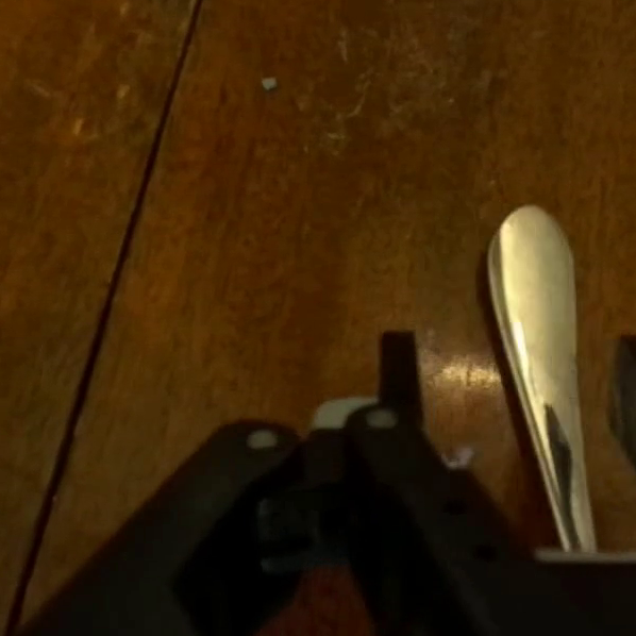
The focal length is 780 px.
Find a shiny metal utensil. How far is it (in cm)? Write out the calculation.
Pixel: (528, 250)
Edges: (525, 206), (548, 496)
Span in pixels = √((548 − 525)² + (496 − 206)²) = 291 px
Real span ≈ 7.5 cm
Depth = focal length × real span ÷ span in pixels = 780 × 7.5 ÷ 291 = 20.1 cm
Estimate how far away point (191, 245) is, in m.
0.199
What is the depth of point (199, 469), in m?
0.111
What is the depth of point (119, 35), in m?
0.217
